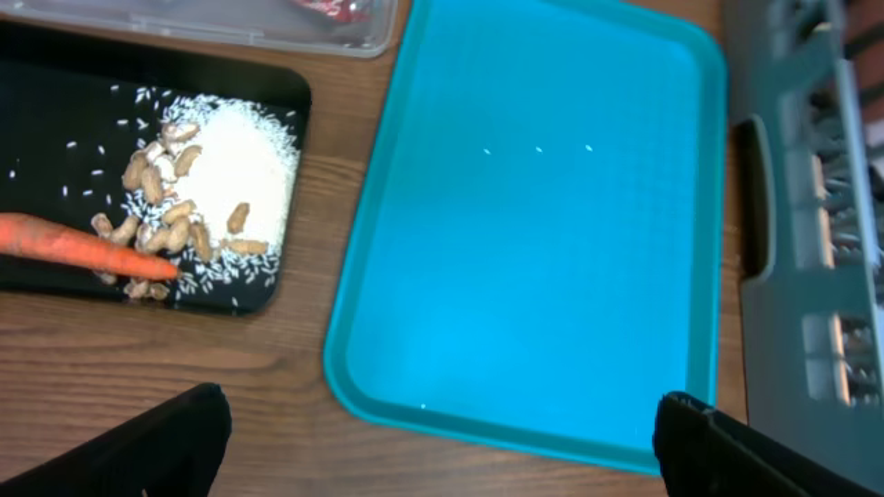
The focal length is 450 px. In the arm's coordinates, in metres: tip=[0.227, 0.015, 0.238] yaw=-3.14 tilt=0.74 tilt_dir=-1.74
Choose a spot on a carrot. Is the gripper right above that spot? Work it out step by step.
Carrot: pixel (35, 239)
Going straight down, the gripper lands at: (388, 384)
Offset right in the picture: about -0.235 m
Offset up in the picture: about 0.088 m
Picture right, in the arm's axes = (cos(yaw), sin(yaw)) = (cos(-3.14), sin(-3.14)) = (-1.000, -0.002)
Picture up, in the arm's axes = (-sin(yaw), cos(yaw)) = (0.002, -1.000)
Move = offset right * picture right + offset up * picture up = -0.235 * (-1.000, -0.002) + 0.088 * (0.002, -1.000) = (0.235, -0.088) m
New position = tip + move = (0.227, 0.015) + (0.235, -0.088) = (0.462, -0.073) m
Length of the move = sqrt(0.235^2 + (-0.088)^2) = 0.251 m
Lined up (within 0.02 m)? 0.251 >= 0.02, so no
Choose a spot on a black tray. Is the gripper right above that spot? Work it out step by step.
Black tray: pixel (62, 68)
Going straight down, the gripper lands at: (388, 384)
Offset right in the picture: about -0.262 m
Offset up in the picture: about 0.231 m
Picture right, in the arm's axes = (cos(yaw), sin(yaw)) = (cos(-3.14), sin(-3.14)) = (-1.000, -0.002)
Picture up, in the arm's axes = (-sin(yaw), cos(yaw)) = (0.002, -1.000)
Move = offset right * picture right + offset up * picture up = -0.262 * (-1.000, -0.002) + 0.231 * (0.002, -1.000) = (0.262, -0.230) m
New position = tip + move = (0.227, 0.015) + (0.262, -0.230) = (0.489, -0.215) m
Length of the move = sqrt(0.262^2 + (-0.230)^2) = 0.349 m
Lined up (within 0.02 m)? 0.349 >= 0.02, so no
